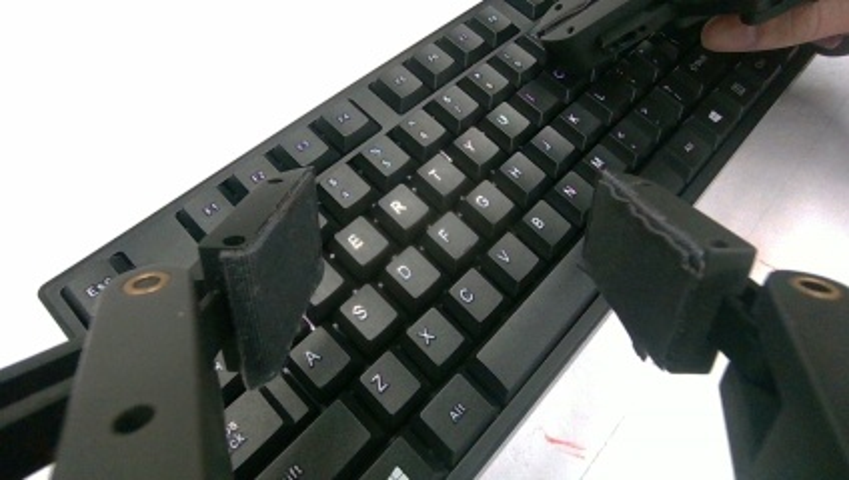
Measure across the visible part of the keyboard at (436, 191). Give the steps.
Physical size ~ 13.0 cm
Edge pixels: (362, 78), (555, 373)
Size in the image = sqrt((555 - 362)**2 + (373 - 78)**2) = 353 px
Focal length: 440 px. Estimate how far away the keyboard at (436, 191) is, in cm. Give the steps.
Distance = focal length * physical size / size in the image = 440 * 13.0 / 353 = 16.2 cm
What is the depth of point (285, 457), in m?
0.114
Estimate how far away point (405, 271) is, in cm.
13.8
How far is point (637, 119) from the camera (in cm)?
17.7
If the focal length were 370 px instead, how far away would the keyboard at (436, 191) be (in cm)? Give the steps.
Distance = focal length * physical size / size in the image = 370 * 13.0 / 353 = 13.6 cm
